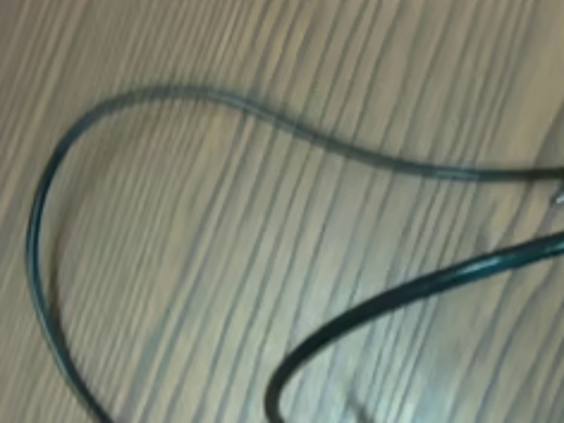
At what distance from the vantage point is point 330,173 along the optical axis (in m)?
0.325

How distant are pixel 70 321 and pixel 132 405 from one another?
0.046 metres

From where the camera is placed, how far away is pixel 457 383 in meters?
0.295

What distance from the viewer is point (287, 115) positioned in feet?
1.101

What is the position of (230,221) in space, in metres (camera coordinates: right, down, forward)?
(-0.020, 0.005, 0.335)

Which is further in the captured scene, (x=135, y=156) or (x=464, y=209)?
(x=135, y=156)

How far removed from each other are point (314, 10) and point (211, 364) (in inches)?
6.15

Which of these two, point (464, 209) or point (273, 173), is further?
point (273, 173)

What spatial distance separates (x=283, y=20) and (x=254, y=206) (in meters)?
0.082

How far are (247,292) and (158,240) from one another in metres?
0.046

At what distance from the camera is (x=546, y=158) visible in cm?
30.0

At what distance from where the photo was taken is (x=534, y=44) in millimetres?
310

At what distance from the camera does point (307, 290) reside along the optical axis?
12.58 inches

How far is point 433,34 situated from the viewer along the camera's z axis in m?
0.323

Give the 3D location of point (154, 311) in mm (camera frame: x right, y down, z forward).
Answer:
(-53, 43, 338)

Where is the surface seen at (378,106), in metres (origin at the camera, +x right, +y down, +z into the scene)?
(0.041, -0.043, 0.325)

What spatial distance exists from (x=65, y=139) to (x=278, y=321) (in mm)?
128

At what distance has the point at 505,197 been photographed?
0.302 meters

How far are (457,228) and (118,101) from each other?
0.160 meters

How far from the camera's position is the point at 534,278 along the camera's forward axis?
293 mm

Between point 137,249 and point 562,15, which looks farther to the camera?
point 137,249
